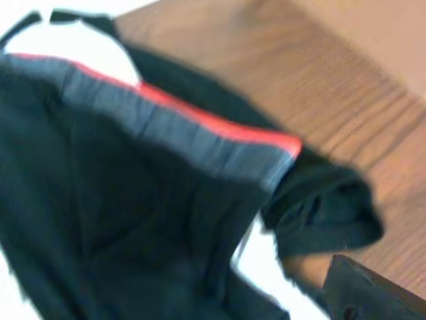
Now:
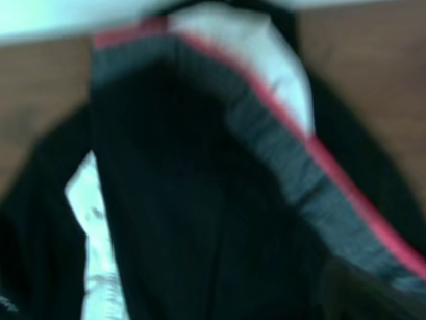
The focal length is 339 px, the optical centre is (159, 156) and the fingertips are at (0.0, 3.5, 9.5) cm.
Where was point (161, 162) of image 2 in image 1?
[17, 139]
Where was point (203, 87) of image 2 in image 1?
[32, 75]
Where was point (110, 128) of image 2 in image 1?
out of view
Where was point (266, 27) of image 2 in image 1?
[84, 28]
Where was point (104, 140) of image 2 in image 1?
out of view
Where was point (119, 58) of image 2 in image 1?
out of view
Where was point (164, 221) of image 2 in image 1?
[27, 181]
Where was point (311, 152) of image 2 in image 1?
[140, 93]
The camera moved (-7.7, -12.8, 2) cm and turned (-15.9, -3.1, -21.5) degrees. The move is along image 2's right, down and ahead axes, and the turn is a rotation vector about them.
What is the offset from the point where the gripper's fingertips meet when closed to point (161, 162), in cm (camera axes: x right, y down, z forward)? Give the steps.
In image 1: (17, 139)
Lens distortion: small
Corrected for the turn = (17, 139) rotated by (15.9, 3.1, 21.5) degrees = (63, -7)
Parallax in y = -7 - 162 = -169 px
Pixels from centre = -7 - 156 = -163 px
Depth = (focal length × move down - pixels from centre × move ahead) / parallax = (339 × (-12.8) - (-163) × 2) / (-169) = (-4339.2 - (-326)) / (-169) = -4013.2 / (-169) = 23.7 cm
Right of the camera = (x - centre x) × depth / focal length = (161 - 159) × 23.7 / 339 = 0.1 cm
Down from the camera = (y - centre y) × depth / focal length = (162 - 156) × 23.7 / 339 = 0.4 cm
Offset = (right, down, depth) - fingertips = (0.1, 0.4, 23.7) - (0.0, 3.5, 9.5) = (0.1, -3.1, 14.2) cm
Is that point where the fingertips would close? no
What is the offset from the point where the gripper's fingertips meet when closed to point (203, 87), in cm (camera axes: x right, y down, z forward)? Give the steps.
In image 1: (32, 75)
Lens distortion: small
Corrected for the turn = (32, 75) rotated by (15.9, 3.1, 21.5) degrees = (98, -75)
Parallax in y = -75 - 87 = -162 px
Pixels from centre = -75 - 156 = -231 px
Depth = (focal length × move down - pixels from centre × move ahead) / parallax = (339 × (-12.8) - (-231) × 2) / (-162) = (-4339.2 - (-462)) / (-162) = -3877.2 / (-162) = 23.9 cm
Right of the camera = (x - centre x) × depth / focal length = (203 - 159) × 23.9 / 339 = 3.1 cm
Down from the camera = (y - centre y) × depth / focal length = (87 - 156) × 23.9 / 339 = -4.9 cm
Offset = (right, down, depth) - fingertips = (3.1, -4.9, 23.9) - (0.0, 3.5, 9.5) = (3.1, -8.4, 14.4) cm
Is that point where the fingertips would close? no
